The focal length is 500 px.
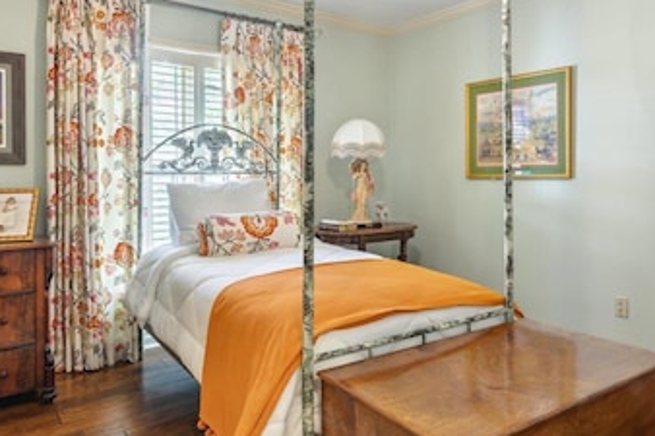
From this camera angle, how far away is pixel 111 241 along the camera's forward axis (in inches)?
126

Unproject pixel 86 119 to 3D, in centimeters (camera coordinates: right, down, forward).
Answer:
(-151, -62, 303)

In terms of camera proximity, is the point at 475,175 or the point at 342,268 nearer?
the point at 342,268

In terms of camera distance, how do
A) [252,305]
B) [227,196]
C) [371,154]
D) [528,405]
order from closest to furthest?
1. [528,405]
2. [252,305]
3. [227,196]
4. [371,154]

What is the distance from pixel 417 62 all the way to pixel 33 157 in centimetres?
314

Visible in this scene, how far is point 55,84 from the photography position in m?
2.94

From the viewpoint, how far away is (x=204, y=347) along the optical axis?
209 cm

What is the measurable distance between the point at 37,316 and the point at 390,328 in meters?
1.92

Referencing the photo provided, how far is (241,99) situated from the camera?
3.68 meters

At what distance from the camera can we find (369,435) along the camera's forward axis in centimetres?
137

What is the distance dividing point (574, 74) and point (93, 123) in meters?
3.15

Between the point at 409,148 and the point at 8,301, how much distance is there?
3312 millimetres

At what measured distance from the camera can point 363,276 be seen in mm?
2348

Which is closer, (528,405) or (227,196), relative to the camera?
(528,405)

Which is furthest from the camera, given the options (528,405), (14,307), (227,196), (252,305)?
(227,196)

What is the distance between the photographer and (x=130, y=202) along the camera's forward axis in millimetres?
3238

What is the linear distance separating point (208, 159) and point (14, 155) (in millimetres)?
1234

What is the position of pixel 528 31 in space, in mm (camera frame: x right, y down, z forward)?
(1422, -1334, 3629)

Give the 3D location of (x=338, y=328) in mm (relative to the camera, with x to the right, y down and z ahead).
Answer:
(30, 362, 1668)

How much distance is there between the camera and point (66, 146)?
2.96 metres

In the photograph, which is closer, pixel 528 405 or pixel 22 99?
pixel 528 405

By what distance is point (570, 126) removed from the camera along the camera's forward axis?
342 cm

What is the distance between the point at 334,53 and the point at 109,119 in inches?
80.6
